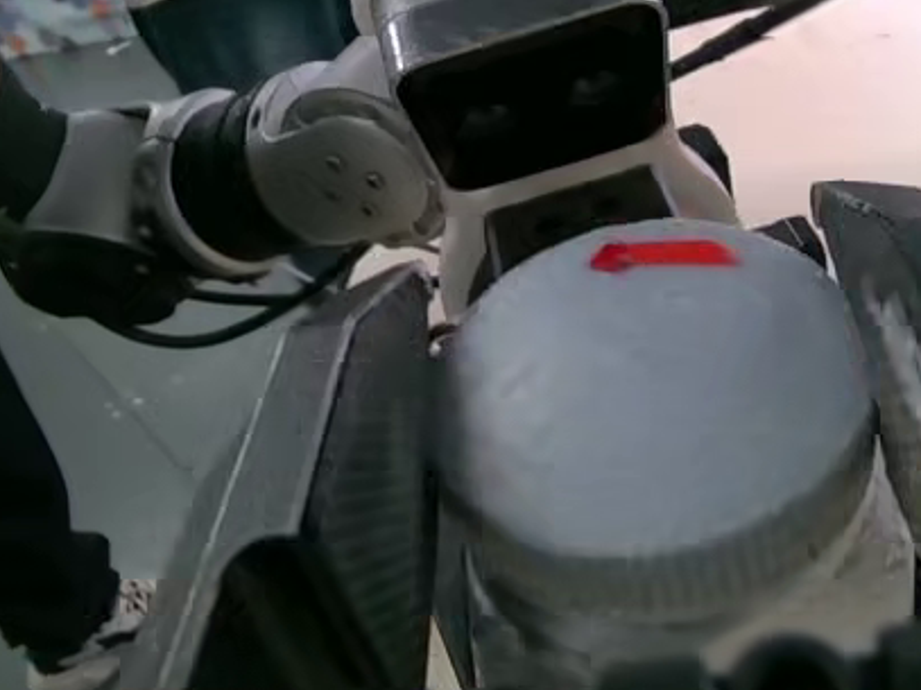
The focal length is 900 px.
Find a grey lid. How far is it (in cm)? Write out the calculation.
Pixel: (657, 433)
Opposite edges: (437, 420), (872, 420)
Size in the image = 872 - 437 = 435 px
Physical size ≈ 4.1 cm
Distance = focal length · physical size / size in the image = 900 · 4.1 / 435 = 8.5 cm
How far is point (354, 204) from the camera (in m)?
0.26
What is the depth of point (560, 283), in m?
0.10
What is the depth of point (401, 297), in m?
0.10
